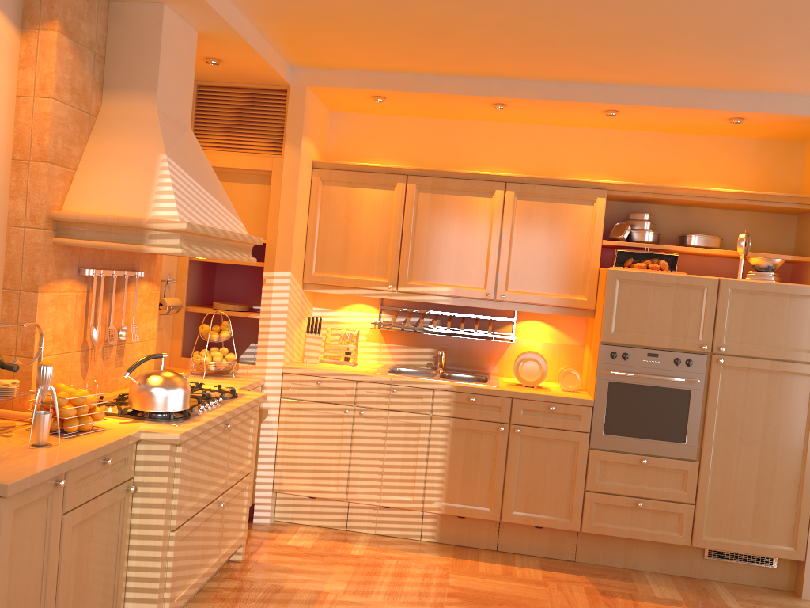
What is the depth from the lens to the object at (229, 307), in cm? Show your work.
Edges: (212, 305), (250, 308)
Actual size across the view ≈ 23.2 cm
Apparent size = √((250 - 212)² + (308 - 305)²) = 38 px
Focal length ≈ 700 px
Depth = focal length × actual size / apparent size = 700 × 23.2 / 38 = 427.4 cm
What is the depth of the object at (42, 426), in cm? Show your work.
Edges: (43, 410), (38, 446)
Actual size across the view ≈ 12.0 cm
Apparent size = √((43 - 38)² + (446 - 410)²) = 36 px
Depth = focal length × actual size / apparent size = 700 × 12.0 / 36 = 233.3 cm
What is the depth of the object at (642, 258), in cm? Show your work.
Edges: (614, 257), (677, 262)
Actual size across the view ≈ 36.9 cm
Apparent size = √((677 - 614)² + (262 - 257)²) = 63 px
Depth = focal length × actual size / apparent size = 700 × 36.9 / 63 = 410.0 cm
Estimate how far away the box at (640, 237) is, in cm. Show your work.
Edges: (627, 236), (659, 238)
Actual size across the view ≈ 19.9 cm
Apparent size = √((659 - 627)² + (238 - 236)²) = 32 px
Depth = focal length × actual size / apparent size = 700 × 19.9 / 32 = 435.3 cm
